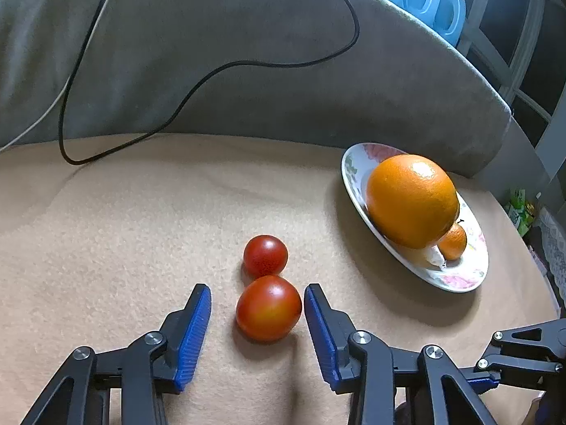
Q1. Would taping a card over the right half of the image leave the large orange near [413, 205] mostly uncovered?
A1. No.

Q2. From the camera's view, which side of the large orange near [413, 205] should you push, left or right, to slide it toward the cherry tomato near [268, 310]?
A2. Right.

